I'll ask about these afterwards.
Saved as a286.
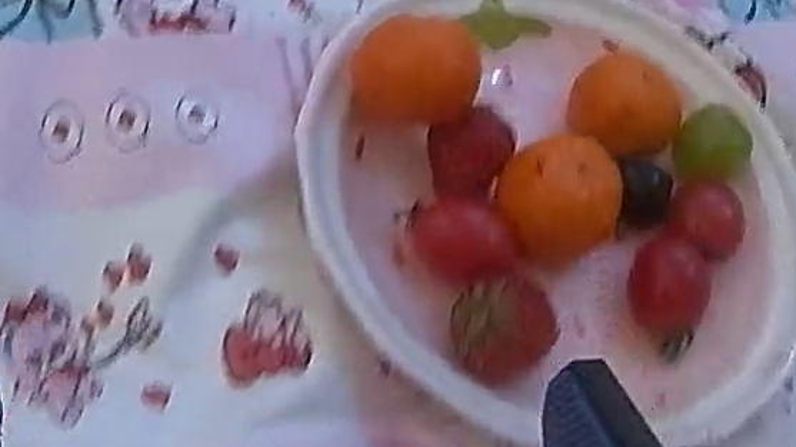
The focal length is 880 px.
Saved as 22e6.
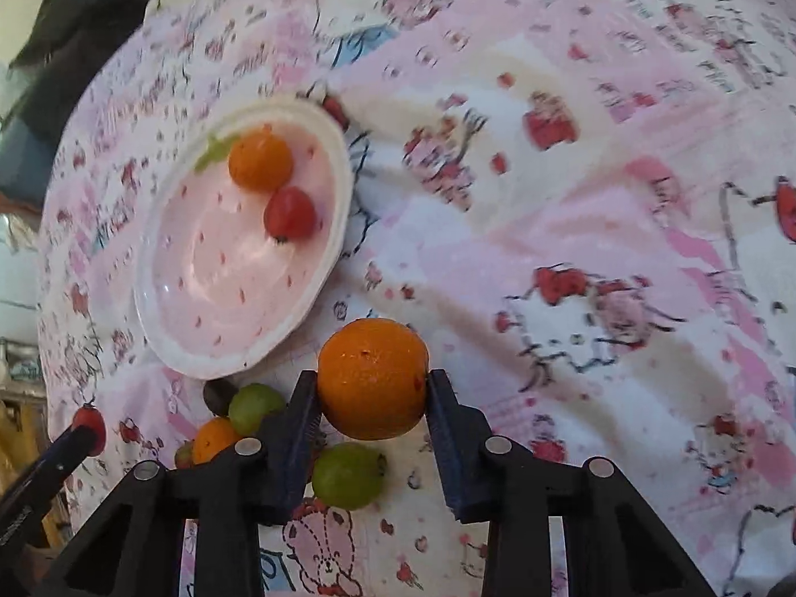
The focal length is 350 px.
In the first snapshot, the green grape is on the right.
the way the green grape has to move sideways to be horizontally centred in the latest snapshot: right.
